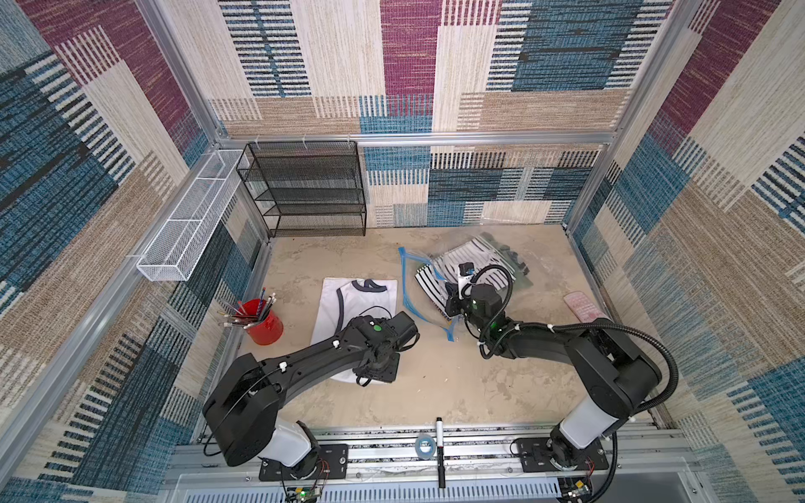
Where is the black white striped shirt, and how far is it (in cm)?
(485, 263), 107.7 cm
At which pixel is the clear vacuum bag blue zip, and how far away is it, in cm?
(472, 280), 78.5 cm
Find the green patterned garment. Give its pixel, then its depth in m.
(520, 268), 1.089 m
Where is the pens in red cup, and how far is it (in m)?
(258, 318), 0.902 m
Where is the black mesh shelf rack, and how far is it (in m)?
(298, 188), 1.119 m
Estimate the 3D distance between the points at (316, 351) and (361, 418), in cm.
40.0
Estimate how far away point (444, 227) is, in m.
1.27
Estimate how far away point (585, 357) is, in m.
0.48
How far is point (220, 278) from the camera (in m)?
0.97
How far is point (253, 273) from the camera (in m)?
1.17
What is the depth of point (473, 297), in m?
0.71
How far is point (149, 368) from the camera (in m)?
0.70
